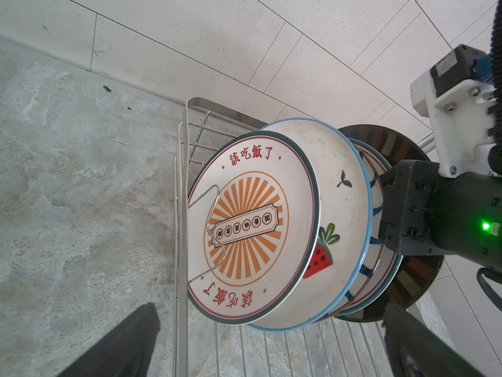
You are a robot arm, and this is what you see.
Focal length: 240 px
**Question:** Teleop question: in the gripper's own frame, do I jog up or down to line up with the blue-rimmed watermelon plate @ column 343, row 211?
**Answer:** down

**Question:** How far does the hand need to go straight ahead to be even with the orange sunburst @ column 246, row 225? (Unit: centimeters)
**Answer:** 14.0 cm

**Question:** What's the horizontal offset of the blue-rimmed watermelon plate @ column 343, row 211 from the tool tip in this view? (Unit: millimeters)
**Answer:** 70 mm to the right

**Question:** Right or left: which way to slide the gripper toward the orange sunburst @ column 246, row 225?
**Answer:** left

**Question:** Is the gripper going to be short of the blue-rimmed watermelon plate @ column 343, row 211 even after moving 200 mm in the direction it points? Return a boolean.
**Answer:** false

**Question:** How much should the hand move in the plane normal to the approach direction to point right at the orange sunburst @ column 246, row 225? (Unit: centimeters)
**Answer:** 2.1 cm to the left, 6.3 cm down

